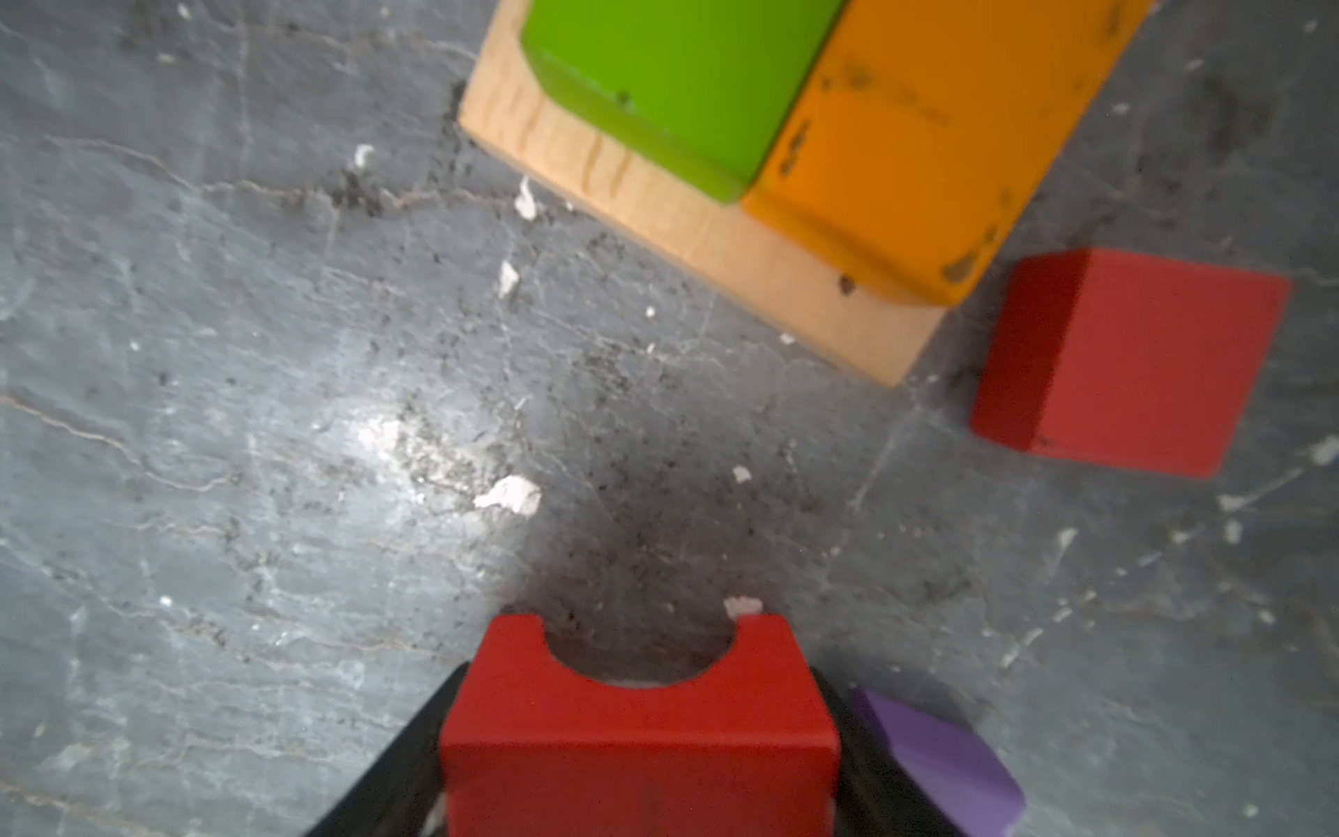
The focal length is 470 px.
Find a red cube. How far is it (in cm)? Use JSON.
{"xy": [1132, 341], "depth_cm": 7.0}
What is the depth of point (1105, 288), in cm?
6.8
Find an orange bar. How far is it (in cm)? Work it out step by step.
Location: (946, 97)
Edges: (832, 34), (1046, 168)
Size in the image = √((1046 - 832)² + (168 - 34)²) = 252 px
Physical size ≈ 2.8 cm
Distance from the camera = focal length × physical size / size in the image = 470 × 2.8 / 252 = 5.2 cm
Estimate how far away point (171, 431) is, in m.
0.091
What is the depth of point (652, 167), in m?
0.065
